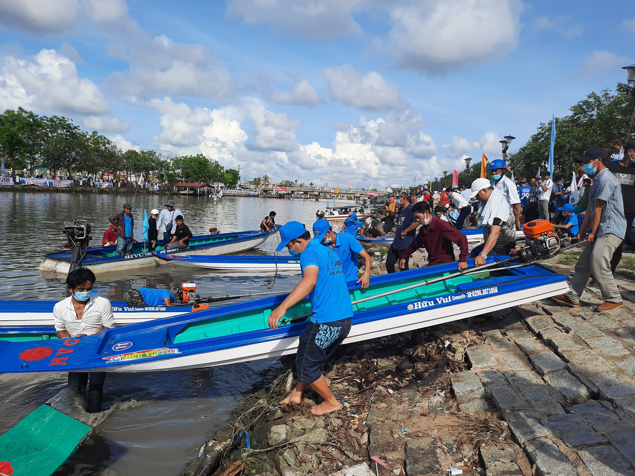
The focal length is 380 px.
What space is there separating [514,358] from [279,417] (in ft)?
9.46

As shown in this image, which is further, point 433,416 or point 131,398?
point 131,398

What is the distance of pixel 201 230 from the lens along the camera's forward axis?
1043 inches

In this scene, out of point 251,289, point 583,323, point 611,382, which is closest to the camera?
point 611,382

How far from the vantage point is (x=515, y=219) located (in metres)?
6.10

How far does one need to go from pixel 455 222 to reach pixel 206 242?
10.5 m

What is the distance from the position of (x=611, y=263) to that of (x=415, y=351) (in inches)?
129

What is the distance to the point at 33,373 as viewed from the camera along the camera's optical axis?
5926 mm

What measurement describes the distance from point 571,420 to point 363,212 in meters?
32.0

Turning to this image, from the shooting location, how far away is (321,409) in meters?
4.09

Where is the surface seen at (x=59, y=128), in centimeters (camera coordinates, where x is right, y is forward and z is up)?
(-4354, 6328, 1850)

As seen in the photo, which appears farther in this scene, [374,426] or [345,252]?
[345,252]

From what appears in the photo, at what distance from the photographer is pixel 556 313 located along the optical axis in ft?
17.7

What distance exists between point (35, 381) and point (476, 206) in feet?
58.7

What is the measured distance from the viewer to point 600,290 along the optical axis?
571 cm

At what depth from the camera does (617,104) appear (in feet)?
85.0

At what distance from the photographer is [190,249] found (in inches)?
555

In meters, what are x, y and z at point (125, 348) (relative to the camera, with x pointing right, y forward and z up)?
(-2.38, 4.66, -1.37)

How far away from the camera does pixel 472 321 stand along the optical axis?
5.80 m

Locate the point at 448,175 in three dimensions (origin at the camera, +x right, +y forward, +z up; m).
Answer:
(24.59, 70.38, 11.66)

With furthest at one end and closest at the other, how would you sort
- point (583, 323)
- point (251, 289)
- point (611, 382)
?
point (251, 289) > point (583, 323) > point (611, 382)

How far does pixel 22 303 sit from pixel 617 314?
378 inches

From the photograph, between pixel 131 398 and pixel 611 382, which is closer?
pixel 611 382
